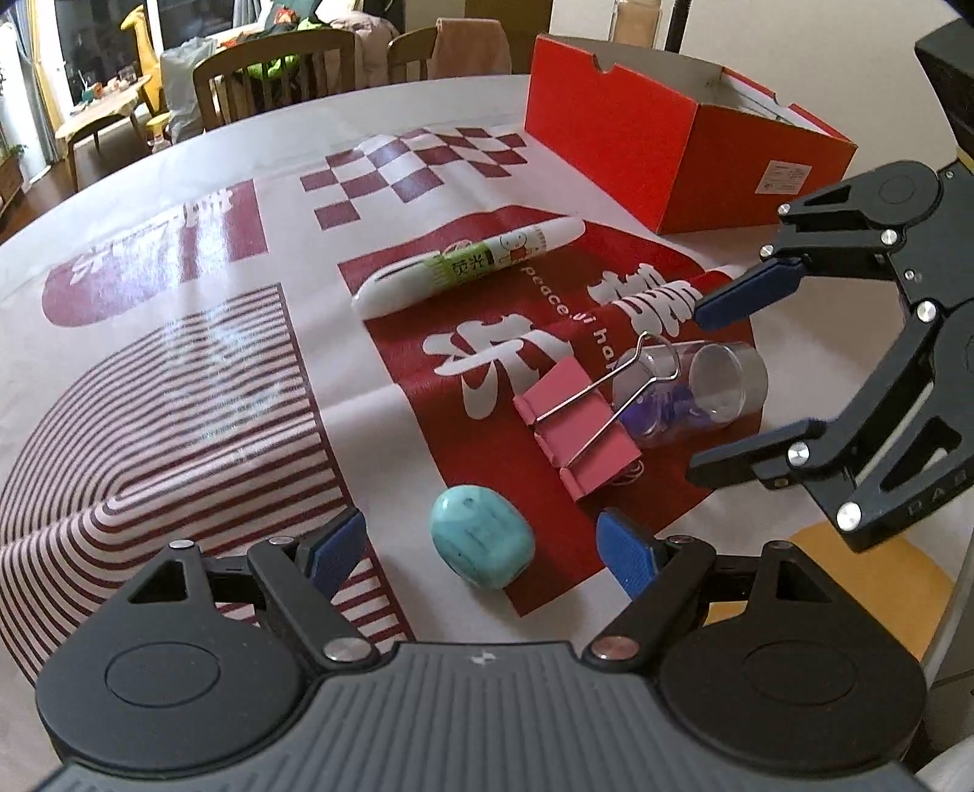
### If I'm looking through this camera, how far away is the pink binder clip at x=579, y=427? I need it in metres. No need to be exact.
Depth: 0.17 metres.

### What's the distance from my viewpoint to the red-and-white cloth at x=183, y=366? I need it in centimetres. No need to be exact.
20 centimetres, roughly.

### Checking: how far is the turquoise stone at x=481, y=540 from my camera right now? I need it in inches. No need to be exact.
I'd say 6 inches.

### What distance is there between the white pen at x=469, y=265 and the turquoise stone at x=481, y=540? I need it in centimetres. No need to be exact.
About 14 centimetres apart.

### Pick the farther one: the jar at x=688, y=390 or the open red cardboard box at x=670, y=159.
The open red cardboard box is deeper.

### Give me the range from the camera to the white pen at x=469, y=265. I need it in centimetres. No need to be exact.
Its depth is about 23 centimetres.

